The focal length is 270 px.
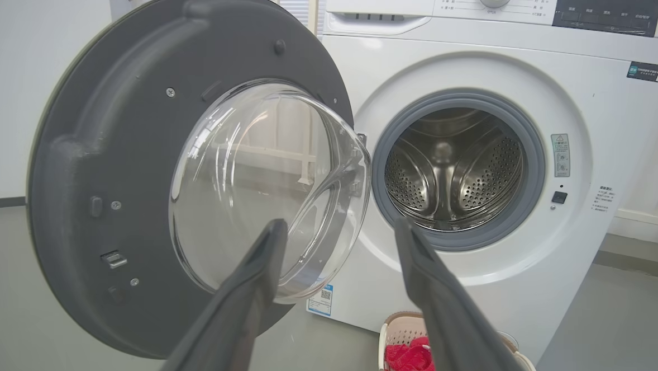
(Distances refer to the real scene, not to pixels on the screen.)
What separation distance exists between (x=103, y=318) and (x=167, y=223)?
93mm

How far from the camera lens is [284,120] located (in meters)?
0.344

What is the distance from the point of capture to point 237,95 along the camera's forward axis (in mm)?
301

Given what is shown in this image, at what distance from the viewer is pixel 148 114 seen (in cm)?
23.4

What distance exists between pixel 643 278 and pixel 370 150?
1.464 metres

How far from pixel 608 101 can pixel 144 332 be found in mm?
723

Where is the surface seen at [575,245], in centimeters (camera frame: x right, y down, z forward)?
(48.1, 11.6, 48.7)

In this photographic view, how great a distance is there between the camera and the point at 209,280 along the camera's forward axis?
31.0 centimetres

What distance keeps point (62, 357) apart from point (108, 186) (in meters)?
0.723

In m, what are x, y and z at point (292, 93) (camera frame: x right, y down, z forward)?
(-0.044, -0.115, 0.352)

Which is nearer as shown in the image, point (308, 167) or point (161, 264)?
point (161, 264)

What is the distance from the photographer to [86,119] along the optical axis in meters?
0.213

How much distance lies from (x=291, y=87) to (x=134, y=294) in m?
0.289

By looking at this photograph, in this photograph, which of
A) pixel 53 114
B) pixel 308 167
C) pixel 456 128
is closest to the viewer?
pixel 53 114

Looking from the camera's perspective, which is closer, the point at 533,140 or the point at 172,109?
the point at 172,109

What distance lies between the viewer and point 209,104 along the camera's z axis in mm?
278

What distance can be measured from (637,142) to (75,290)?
0.766 meters

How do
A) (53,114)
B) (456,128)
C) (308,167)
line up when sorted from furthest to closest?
(456,128) → (308,167) → (53,114)

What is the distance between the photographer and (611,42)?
39.9cm

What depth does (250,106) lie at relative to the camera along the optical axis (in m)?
0.308

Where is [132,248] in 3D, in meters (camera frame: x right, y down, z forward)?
(-0.172, 0.056, 0.239)

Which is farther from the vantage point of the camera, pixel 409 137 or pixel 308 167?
pixel 409 137

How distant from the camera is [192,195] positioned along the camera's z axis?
274mm
